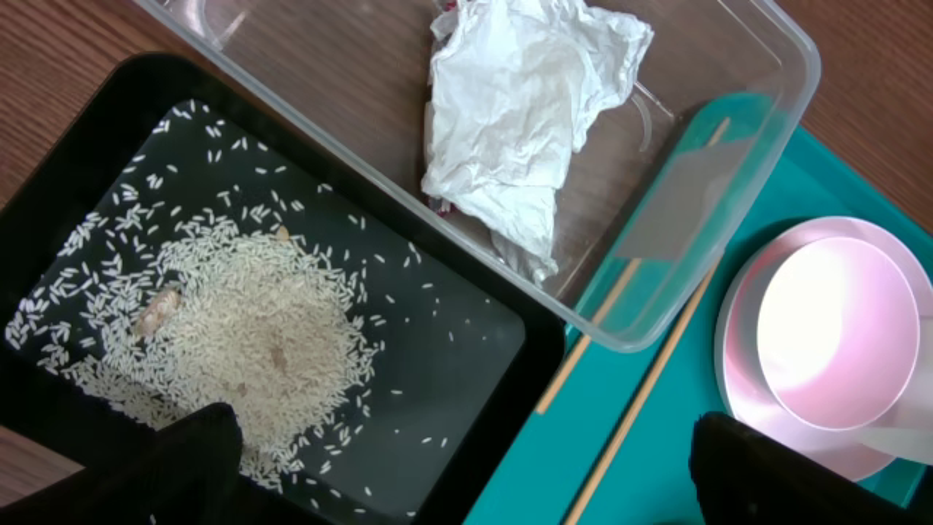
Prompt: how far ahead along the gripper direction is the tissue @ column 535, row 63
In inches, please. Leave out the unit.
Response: 8.1

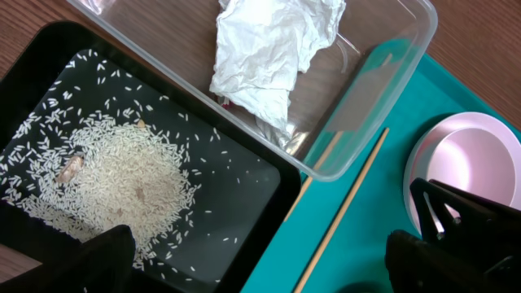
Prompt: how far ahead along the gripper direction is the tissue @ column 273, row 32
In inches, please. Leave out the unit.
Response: 7.9

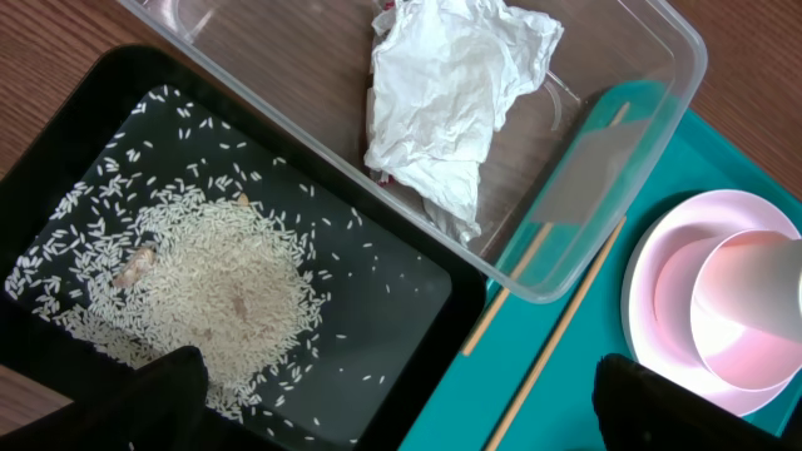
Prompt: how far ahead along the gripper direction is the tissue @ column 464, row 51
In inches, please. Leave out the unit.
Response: 8.2

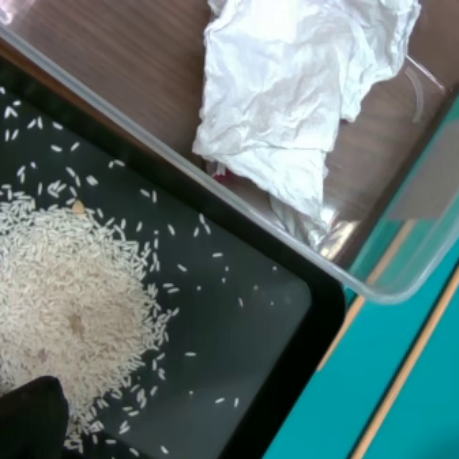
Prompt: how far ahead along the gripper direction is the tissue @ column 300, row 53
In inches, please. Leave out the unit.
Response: 8.0

